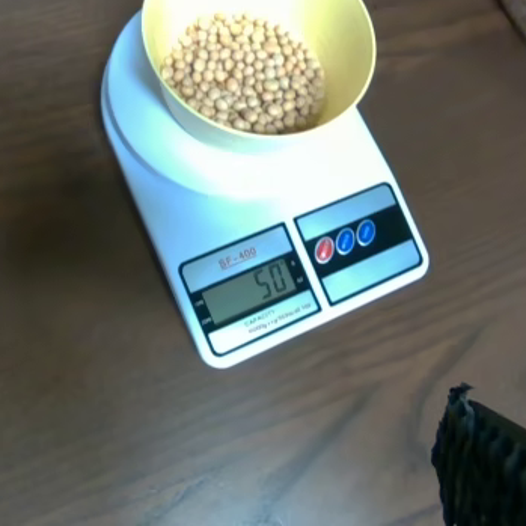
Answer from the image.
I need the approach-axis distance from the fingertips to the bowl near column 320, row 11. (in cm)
23.5
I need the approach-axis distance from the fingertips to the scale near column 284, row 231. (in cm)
18.8
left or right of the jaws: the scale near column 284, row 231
right
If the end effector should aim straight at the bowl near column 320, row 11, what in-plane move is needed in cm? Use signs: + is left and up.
[-6.1, +7.5]
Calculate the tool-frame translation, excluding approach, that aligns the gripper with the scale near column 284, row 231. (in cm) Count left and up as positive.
[-4.1, -3.9]
